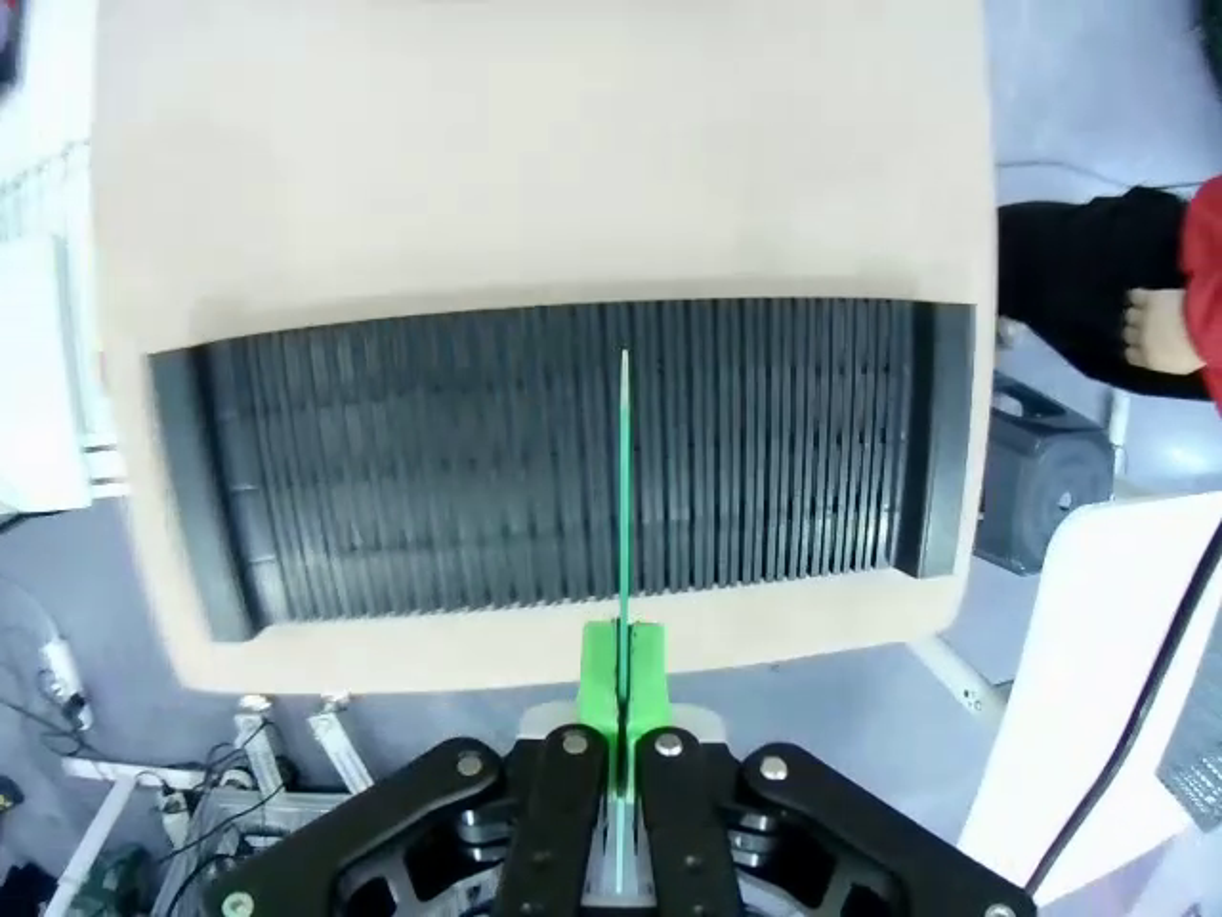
Q: Planning a pinch grasp on the rack located at column 421, row 480: how wide is it?
1. 3.2 centimetres 2. 5.7 centimetres 3. 10.0 centimetres 4. 17.7 centimetres
A: 4.
Q: Find the distance between the rack located at column 421, row 480 and the camera.
1. 79.9 centimetres 2. 37.8 centimetres
A: 2.
